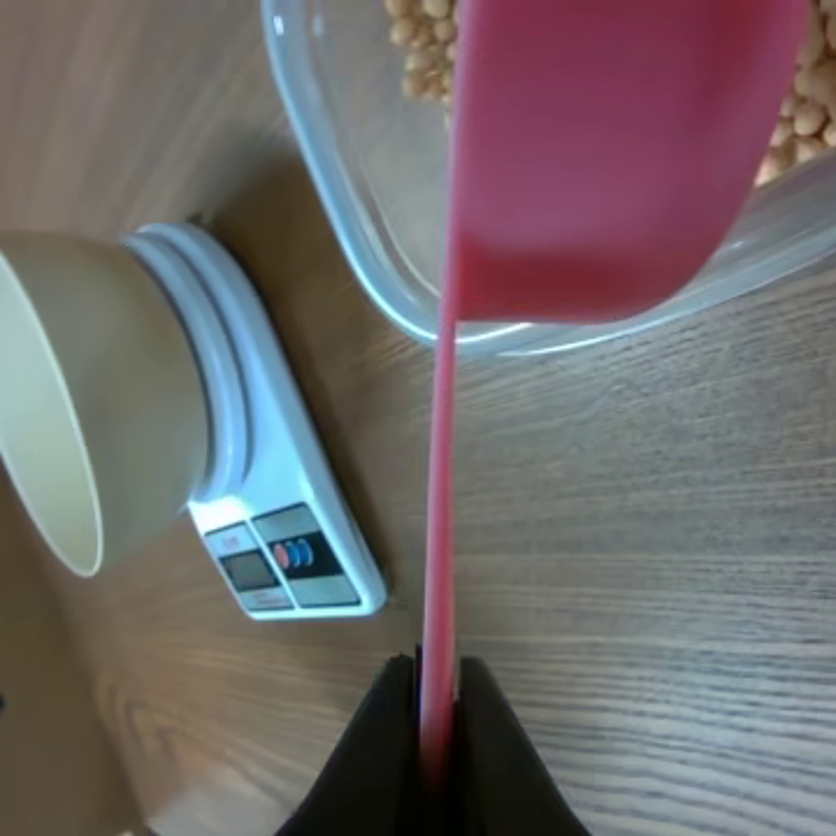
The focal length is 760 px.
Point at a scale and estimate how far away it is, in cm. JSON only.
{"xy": [268, 509], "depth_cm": 37.4}
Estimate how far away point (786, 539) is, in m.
0.199
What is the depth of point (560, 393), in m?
0.241
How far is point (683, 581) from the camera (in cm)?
22.8
